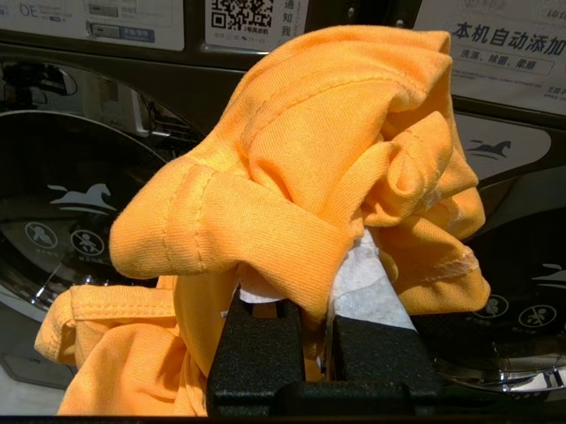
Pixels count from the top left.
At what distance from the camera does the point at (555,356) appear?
Around 67.2 cm.

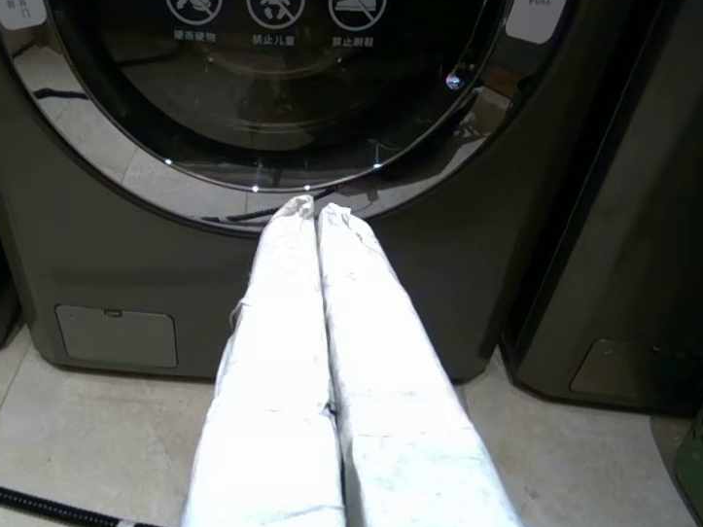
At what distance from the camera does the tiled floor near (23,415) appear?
Around 84.3 cm.

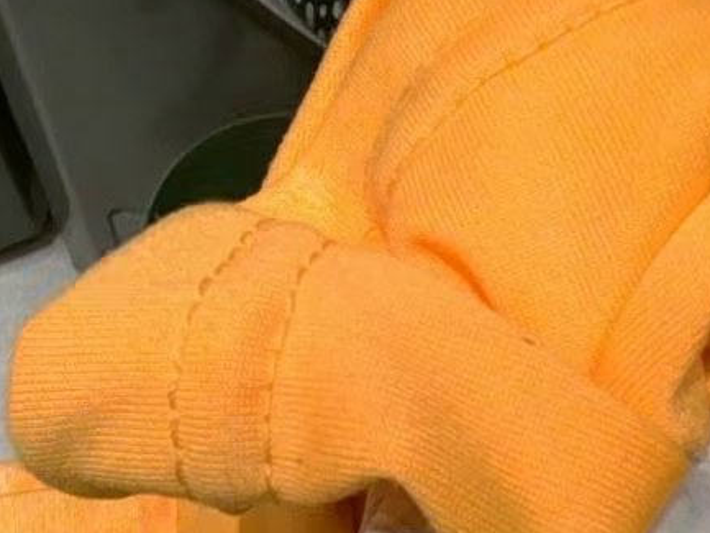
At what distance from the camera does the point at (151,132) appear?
Around 62.4 cm.

